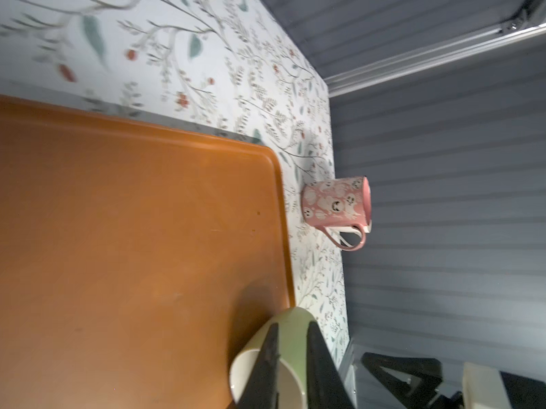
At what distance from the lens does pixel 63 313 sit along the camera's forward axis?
0.461ft

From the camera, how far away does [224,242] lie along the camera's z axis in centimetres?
25.0

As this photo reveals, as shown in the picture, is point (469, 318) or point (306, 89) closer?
point (306, 89)

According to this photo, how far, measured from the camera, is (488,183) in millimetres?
499

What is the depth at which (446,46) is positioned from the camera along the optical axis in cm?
51.3

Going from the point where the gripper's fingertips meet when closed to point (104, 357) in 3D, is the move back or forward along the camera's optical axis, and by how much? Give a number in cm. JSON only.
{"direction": "forward", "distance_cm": 6.0}

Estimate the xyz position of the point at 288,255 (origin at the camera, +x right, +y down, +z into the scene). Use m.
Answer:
(0.025, 0.074, 0.355)

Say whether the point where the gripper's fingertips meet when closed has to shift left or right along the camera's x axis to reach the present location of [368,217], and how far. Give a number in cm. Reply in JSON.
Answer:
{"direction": "right", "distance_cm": 17.5}

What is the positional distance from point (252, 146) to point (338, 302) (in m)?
0.48

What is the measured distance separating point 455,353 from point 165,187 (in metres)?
0.76

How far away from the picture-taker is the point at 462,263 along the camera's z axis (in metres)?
0.53

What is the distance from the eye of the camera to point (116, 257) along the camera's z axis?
0.17 metres

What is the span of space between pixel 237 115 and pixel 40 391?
0.866 ft

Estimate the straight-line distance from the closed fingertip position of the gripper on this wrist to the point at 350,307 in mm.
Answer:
681

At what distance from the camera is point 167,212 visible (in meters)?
0.20

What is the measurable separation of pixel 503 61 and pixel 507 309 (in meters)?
0.54

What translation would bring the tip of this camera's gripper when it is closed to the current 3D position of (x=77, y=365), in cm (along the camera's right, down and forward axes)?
(-12.1, 3.7, 4.9)

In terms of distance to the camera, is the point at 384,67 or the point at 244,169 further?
the point at 384,67

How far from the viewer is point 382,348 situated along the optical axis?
641 mm

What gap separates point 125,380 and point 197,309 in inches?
2.50

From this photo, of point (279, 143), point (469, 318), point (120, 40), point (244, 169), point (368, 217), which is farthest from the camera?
point (469, 318)

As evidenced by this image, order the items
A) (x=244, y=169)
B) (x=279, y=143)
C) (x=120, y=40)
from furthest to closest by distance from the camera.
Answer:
1. (x=279, y=143)
2. (x=244, y=169)
3. (x=120, y=40)

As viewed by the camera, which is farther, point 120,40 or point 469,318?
point 469,318

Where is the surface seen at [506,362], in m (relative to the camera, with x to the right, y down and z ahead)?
(0.554, 0.352, 0.496)

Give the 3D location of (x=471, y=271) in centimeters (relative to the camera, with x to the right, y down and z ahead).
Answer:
(49.0, 15.5, 52.3)

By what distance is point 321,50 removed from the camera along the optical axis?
532mm

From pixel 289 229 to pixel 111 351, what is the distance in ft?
0.89
